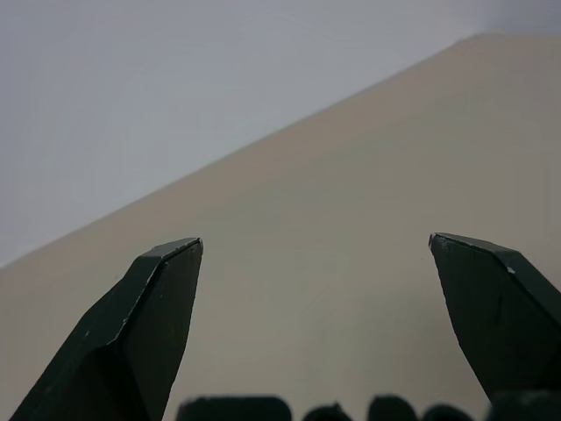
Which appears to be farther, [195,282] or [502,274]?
[195,282]

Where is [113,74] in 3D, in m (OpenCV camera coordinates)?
(-0.263, -0.219, 0.554)

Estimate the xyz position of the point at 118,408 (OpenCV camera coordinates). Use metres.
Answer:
(-0.029, 0.036, 0.062)

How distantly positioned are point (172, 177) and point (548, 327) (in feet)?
2.14

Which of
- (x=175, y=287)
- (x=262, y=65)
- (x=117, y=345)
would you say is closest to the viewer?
(x=117, y=345)

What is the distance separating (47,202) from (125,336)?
0.71 meters

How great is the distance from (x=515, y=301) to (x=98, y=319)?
79 mm

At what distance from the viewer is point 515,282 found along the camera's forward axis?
68 millimetres

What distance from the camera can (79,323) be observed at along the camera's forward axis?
62mm

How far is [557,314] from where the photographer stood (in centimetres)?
6.1

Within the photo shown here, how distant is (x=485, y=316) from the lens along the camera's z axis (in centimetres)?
7.7

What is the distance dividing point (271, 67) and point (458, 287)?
56.7 cm

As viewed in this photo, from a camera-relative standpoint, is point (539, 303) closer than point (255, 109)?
Yes

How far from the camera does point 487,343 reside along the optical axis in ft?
0.25

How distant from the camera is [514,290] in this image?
0.07m

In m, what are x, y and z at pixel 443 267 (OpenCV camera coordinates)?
(0.047, 0.016, 0.096)

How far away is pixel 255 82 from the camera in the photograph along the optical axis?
59.6 cm

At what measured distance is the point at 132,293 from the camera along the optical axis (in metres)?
0.07

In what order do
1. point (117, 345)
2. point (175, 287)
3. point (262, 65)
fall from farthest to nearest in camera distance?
point (262, 65), point (175, 287), point (117, 345)

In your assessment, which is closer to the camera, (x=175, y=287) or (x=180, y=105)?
(x=175, y=287)

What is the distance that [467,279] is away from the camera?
0.08 metres

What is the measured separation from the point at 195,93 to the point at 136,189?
219mm

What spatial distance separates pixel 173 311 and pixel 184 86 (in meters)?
0.57
